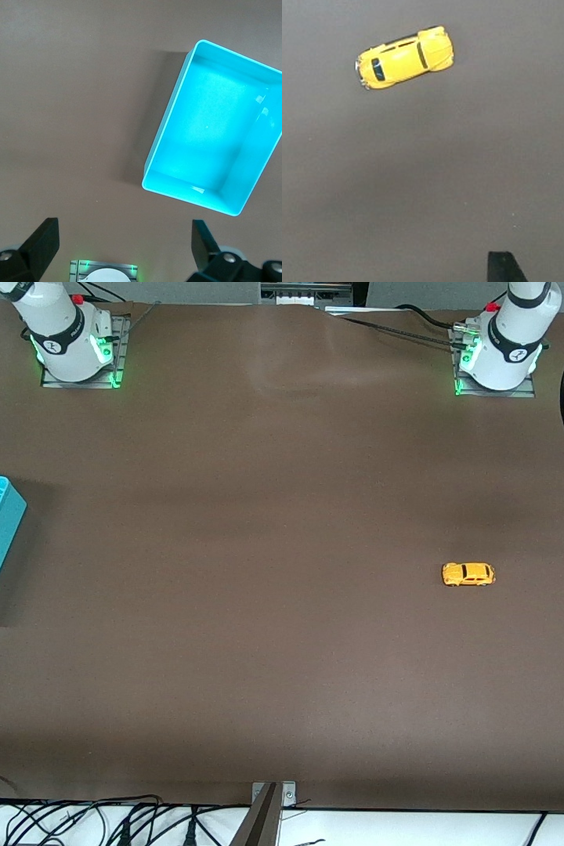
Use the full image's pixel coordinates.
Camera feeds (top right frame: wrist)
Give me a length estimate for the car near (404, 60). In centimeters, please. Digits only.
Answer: 10.8
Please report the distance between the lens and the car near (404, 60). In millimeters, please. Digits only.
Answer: 515
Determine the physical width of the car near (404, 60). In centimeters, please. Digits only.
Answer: 4.6
